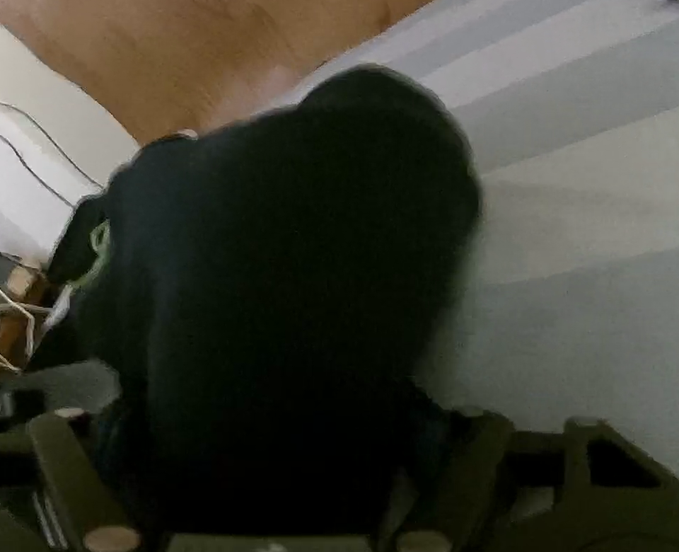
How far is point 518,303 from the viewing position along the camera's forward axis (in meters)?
0.171

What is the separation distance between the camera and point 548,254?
0.573ft

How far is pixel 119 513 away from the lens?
5.8 cm

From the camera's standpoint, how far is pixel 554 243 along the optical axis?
17.5cm

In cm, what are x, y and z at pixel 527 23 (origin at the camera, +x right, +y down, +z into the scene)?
(12.3, -15.6, 28.5)

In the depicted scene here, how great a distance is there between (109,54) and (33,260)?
1.381ft

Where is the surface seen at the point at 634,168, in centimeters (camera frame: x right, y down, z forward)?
(11.2, -3.8, 16.8)

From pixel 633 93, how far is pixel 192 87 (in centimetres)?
54.4

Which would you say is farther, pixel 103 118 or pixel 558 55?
pixel 103 118

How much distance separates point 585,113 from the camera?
0.664 ft

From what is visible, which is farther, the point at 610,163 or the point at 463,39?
the point at 463,39

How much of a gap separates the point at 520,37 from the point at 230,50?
0.370 meters

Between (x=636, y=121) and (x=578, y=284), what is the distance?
0.080 m

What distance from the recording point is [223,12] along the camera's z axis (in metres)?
0.502

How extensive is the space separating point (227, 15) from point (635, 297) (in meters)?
0.509

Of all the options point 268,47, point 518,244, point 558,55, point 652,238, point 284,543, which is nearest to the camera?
point 284,543

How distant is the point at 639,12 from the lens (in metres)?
0.214

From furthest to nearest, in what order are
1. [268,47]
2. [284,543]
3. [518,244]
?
[268,47] > [518,244] > [284,543]

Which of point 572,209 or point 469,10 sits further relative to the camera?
point 469,10

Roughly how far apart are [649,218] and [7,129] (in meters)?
0.945

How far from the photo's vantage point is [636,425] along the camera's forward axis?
0.385ft

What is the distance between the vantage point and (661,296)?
13.4 centimetres

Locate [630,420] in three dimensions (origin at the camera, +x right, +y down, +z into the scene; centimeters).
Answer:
(7.9, 3.8, 12.0)
